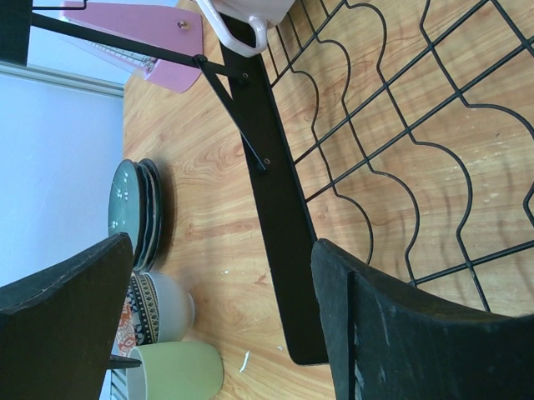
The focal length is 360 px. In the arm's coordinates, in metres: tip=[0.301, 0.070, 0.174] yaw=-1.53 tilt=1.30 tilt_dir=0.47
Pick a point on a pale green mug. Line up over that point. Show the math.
Pale green mug: at (178, 374)
Where the gripper would land: (432, 248)
Error right in the image ≈ -0.275 m
Error up in the image ≈ -0.131 m
Image right, in the arm's axes = (cos(yaw), sin(yaw)) = (cos(-1.53), sin(-1.53)) = (0.041, -0.999)
Image up, in the arm's axes = (-sin(yaw), cos(yaw)) = (0.999, 0.041)
Move = error right * image right + error up * image up = -0.275 * (0.041, -0.999) + (-0.131) * (0.999, 0.041) = (-0.142, 0.269) m
Target = tip + move = (0.301, 0.070) + (-0.142, 0.269) = (0.159, 0.339) m
Length of the move = sqrt((-0.142)^2 + 0.269^2) = 0.304 m
Already lined up (within 0.02 m)? 0.304 >= 0.02, so no
